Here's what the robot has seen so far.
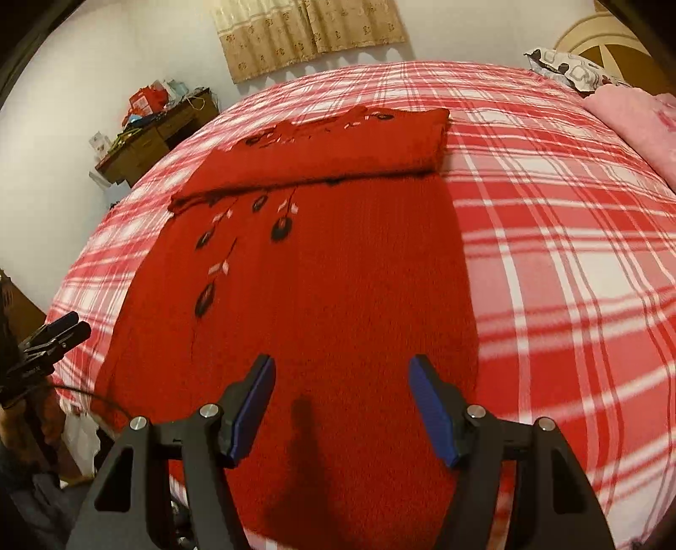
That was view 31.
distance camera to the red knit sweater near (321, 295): 0.162 m
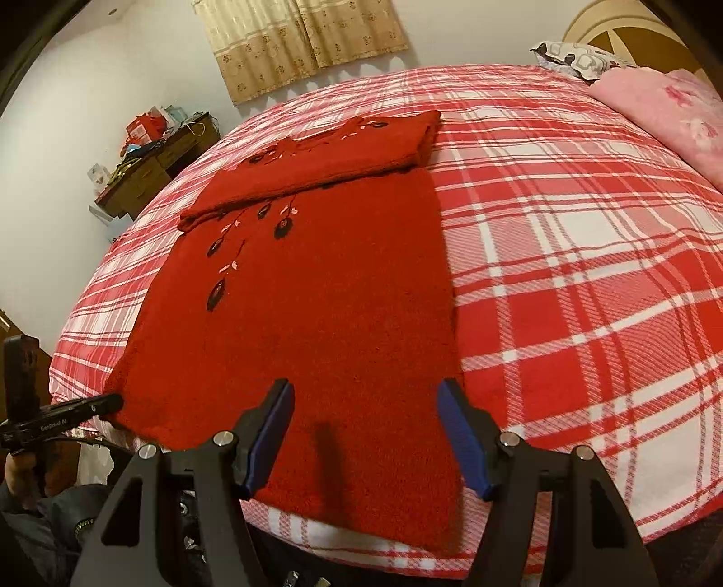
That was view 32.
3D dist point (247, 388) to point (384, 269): 0.114 m
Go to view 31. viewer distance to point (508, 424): 0.066 m
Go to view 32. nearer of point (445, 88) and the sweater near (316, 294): the sweater near (316, 294)
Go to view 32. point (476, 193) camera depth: 0.199 m
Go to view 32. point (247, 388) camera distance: 0.154 m
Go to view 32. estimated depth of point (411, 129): 0.299 m
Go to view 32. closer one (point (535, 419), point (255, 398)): point (535, 419)
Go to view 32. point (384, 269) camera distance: 0.176 m
